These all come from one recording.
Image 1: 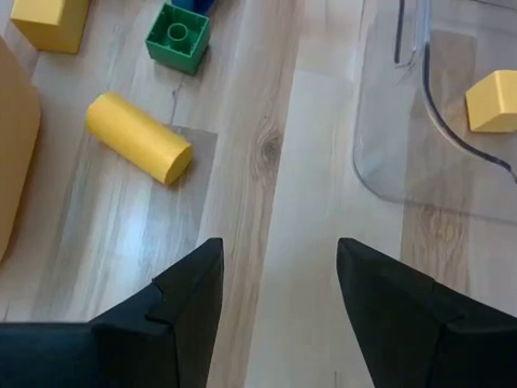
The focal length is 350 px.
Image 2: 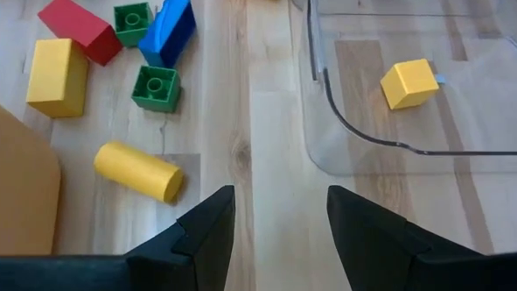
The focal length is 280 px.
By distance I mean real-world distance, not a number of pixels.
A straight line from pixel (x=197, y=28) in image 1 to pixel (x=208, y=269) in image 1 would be 19.9 centimeters long.
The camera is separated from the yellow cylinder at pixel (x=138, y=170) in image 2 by 21.4 centimeters.
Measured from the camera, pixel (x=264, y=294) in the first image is 22.1 centimeters away.
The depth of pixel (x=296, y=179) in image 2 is 24.6 centimeters.
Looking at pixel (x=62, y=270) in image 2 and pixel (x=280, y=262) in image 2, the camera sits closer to pixel (x=62, y=270) in image 2.
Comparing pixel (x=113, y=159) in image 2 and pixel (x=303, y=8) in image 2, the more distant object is pixel (x=303, y=8) in image 2.
